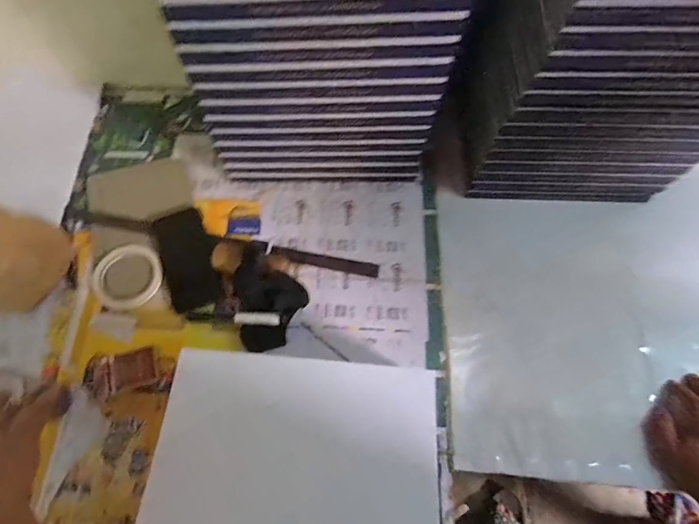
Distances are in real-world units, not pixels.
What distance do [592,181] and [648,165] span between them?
0.069 metres

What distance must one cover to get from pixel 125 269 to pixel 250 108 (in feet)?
0.997

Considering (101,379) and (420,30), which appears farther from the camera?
(101,379)

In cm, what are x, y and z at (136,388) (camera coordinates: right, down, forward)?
(-28.6, 16.9, 52.4)

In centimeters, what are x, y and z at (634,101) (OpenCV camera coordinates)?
(33.7, -19.1, 50.3)

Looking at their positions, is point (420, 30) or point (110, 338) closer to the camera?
point (420, 30)

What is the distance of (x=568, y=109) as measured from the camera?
1.705ft

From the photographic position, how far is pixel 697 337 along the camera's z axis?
1.984 feet

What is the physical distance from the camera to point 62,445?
502 mm

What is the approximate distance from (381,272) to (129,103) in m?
0.549

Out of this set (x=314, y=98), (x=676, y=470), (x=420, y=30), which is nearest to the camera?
(x=420, y=30)

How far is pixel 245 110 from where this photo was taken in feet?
1.684

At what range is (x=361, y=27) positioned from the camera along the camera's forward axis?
0.410 metres

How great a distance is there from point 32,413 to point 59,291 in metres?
0.198

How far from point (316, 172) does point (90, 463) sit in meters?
0.506

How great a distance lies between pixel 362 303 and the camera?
0.583m

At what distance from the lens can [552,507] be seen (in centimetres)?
121.2

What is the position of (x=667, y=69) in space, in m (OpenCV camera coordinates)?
(0.342, -0.209, 0.460)

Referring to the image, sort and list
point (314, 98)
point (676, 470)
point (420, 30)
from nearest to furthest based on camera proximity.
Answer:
point (420, 30) → point (314, 98) → point (676, 470)

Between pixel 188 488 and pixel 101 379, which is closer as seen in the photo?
pixel 188 488

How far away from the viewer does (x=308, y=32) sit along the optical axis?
0.411 m

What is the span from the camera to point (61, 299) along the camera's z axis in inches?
22.49

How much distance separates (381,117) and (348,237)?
18.3 centimetres
